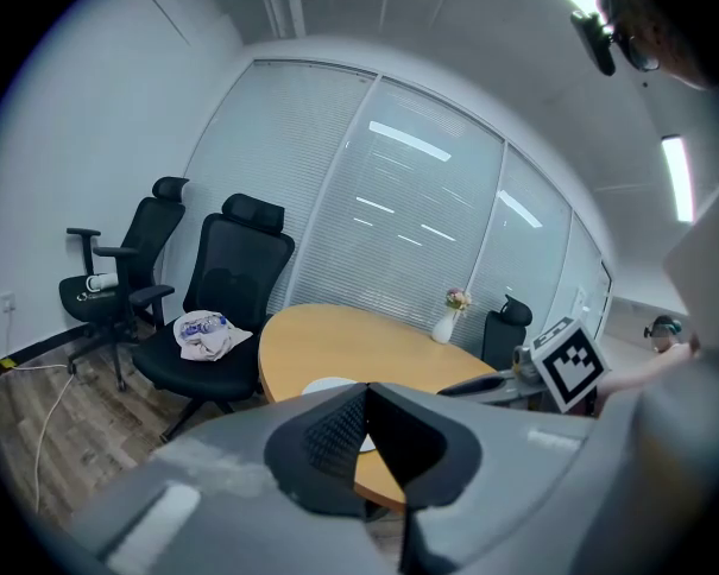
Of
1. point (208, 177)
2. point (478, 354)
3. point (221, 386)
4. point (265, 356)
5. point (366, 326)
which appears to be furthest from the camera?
point (478, 354)

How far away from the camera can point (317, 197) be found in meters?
0.941

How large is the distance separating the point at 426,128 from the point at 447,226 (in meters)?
0.678

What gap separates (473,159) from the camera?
0.954m

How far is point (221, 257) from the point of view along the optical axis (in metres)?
0.776

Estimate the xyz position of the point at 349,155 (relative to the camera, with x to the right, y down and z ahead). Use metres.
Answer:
(-0.056, -0.780, 0.913)

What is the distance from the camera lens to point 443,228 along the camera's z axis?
101.5 centimetres

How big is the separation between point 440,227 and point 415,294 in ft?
1.442

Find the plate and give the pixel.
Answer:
(327, 385)

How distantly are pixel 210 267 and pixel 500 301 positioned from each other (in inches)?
72.57

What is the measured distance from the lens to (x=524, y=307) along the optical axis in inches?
37.76

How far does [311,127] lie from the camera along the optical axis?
0.867 metres

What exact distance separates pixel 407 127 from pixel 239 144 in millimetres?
1075

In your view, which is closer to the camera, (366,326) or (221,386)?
(221,386)

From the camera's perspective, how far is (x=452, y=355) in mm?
721

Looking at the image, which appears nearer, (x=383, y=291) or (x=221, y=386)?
(x=221, y=386)

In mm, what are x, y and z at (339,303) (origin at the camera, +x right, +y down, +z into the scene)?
(-119, 95, 1042)

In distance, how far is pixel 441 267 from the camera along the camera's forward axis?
3.449 ft
